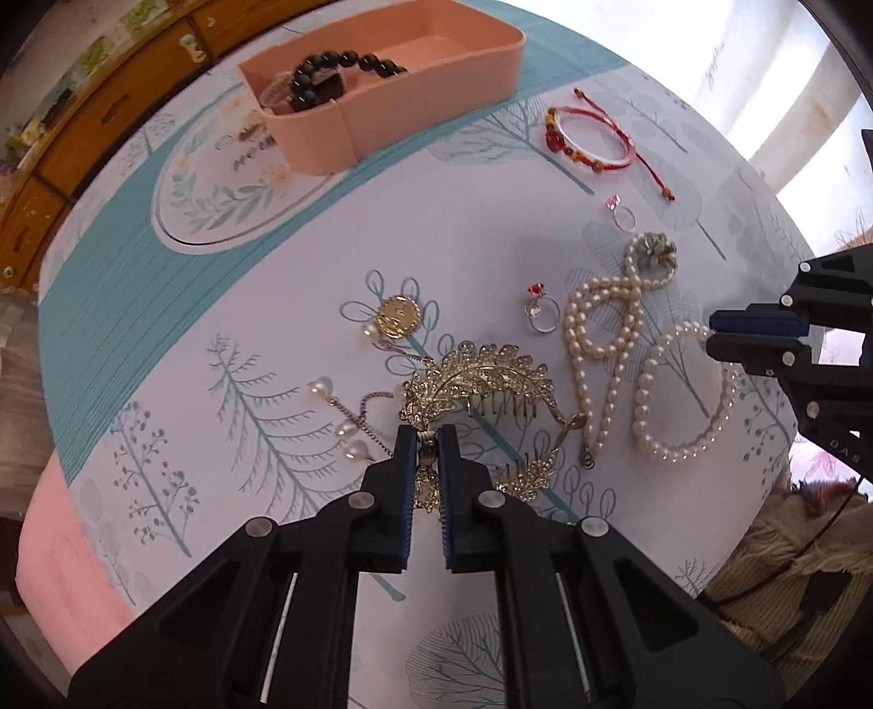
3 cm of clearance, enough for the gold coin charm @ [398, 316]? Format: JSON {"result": true}
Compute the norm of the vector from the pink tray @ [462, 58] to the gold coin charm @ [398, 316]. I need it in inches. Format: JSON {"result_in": 5.8}
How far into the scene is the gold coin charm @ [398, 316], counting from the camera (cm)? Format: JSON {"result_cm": 14.6}
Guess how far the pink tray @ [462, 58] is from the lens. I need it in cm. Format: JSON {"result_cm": 13.3}
